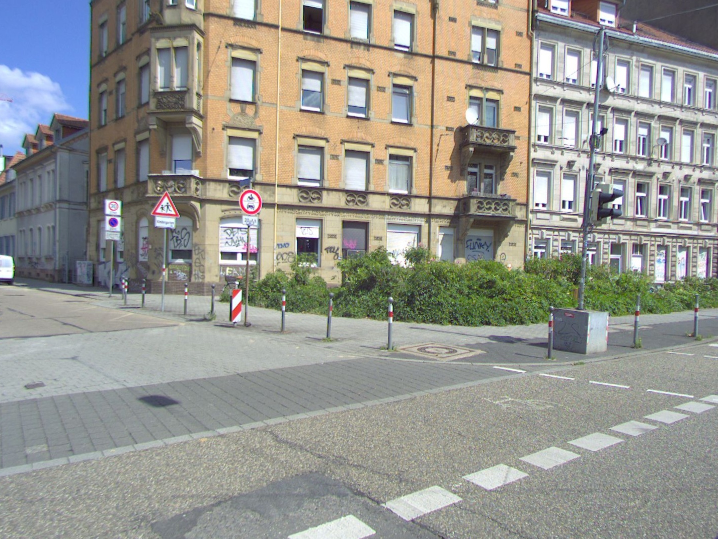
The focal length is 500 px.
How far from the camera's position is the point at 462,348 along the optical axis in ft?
30.4

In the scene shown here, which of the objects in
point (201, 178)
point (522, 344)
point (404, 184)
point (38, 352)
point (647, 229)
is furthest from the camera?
point (647, 229)

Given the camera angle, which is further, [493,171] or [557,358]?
[493,171]

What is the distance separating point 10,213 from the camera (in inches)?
1599

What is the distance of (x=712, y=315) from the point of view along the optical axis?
17552mm

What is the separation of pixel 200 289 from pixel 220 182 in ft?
14.9

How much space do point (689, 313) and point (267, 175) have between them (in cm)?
1751

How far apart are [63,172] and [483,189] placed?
25.7 metres

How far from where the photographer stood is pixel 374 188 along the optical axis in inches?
956

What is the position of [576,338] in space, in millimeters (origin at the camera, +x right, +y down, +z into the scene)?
(4132, 1270, 9567)

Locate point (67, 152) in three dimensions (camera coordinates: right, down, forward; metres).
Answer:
(-18.46, -7.13, 31.34)

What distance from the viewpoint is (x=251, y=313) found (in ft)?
49.8

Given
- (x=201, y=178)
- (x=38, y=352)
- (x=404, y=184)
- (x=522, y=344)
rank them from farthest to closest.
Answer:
(x=404, y=184) → (x=201, y=178) → (x=522, y=344) → (x=38, y=352)

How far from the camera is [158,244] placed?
2181cm

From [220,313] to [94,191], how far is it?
16.6 meters

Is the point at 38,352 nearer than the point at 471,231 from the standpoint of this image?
Yes

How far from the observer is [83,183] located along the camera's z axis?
105ft

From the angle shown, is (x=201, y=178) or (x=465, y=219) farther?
(x=465, y=219)

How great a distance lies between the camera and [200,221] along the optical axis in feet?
70.3

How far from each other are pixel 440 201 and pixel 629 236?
42.3 feet

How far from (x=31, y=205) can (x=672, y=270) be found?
43.2 m

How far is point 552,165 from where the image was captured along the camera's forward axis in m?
27.9

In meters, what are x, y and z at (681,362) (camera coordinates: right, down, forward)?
(5.51, 1.54, 8.64)
